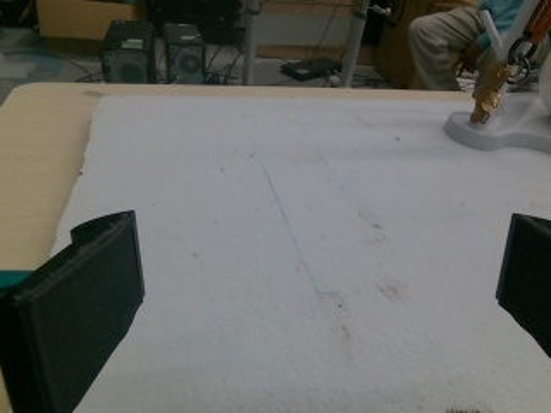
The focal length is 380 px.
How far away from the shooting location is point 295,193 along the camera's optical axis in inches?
10.69

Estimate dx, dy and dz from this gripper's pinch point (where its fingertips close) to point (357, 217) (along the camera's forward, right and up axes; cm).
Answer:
(14.5, 4.5, 0.0)

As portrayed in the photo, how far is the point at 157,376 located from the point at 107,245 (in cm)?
11.1

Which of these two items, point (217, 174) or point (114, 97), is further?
point (114, 97)

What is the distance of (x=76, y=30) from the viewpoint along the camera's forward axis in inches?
80.65

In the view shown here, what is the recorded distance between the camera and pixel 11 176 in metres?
0.283

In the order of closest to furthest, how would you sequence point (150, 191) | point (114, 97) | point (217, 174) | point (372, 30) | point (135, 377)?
point (135, 377)
point (150, 191)
point (217, 174)
point (114, 97)
point (372, 30)

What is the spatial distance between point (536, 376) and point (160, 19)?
2819 mm

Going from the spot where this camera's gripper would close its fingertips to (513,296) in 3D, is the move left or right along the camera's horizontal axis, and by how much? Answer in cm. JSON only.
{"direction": "right", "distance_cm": 4.6}

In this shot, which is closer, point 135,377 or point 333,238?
point 135,377

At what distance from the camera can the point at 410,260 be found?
0.230 metres

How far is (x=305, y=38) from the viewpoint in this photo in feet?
6.274

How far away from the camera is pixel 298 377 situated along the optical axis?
0.540 feet

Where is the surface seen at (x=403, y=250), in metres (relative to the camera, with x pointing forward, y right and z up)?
(0.237, 0.082, -0.028)

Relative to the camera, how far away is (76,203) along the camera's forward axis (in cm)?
23.8

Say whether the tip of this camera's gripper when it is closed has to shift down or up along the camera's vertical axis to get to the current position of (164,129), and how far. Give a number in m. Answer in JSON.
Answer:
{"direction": "up", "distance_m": 0.073}

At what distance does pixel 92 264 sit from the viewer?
65 millimetres

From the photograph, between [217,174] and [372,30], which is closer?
[217,174]

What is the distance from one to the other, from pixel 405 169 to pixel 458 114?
13.3 centimetres

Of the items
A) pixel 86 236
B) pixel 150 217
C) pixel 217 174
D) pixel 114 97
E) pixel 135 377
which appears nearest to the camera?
pixel 86 236

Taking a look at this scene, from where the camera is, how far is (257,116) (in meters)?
0.364

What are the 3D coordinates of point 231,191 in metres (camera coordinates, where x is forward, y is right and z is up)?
(0.266, -0.031, 0.010)

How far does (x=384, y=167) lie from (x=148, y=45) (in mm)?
1326

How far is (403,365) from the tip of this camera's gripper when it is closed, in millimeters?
103

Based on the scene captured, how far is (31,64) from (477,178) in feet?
7.765

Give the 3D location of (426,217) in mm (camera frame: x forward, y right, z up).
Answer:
(267, 109, -8)

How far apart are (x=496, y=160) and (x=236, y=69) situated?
2.034 meters
